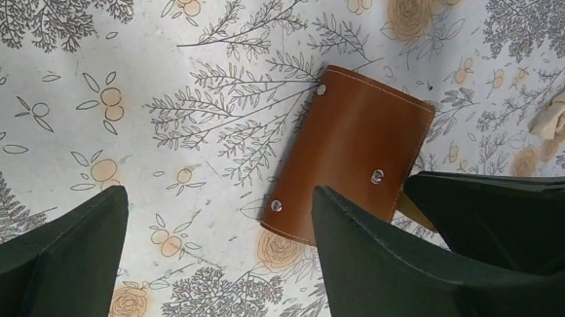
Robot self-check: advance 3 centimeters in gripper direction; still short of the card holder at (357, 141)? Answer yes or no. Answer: Yes
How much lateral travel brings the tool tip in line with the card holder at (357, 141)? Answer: Taken left-right from the claw, the card holder at (357, 141) is located 0.078 meters to the right.
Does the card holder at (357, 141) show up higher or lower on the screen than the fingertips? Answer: The card holder at (357, 141) is higher in the picture.
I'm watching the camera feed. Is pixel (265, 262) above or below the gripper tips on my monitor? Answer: Pixel (265, 262) appears below the gripper tips in the frame.
